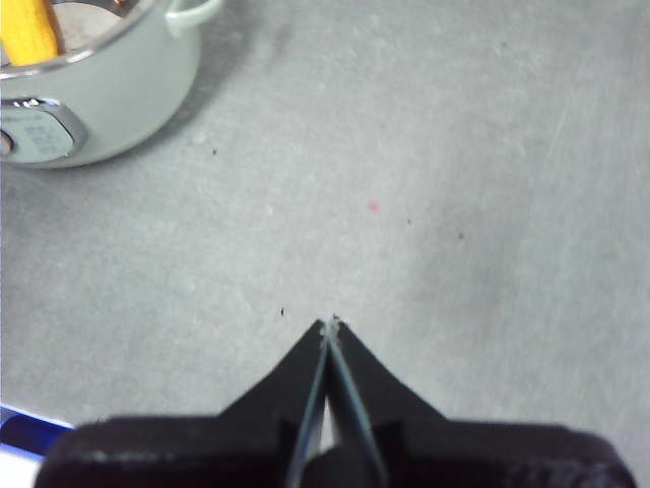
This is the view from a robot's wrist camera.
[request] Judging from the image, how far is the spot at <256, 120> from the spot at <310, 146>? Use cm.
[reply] 5.9 centimetres
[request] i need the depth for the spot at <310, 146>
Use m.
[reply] 0.449 metres
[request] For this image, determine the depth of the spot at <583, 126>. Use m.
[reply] 0.506 metres
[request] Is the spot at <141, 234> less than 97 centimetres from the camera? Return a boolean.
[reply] true
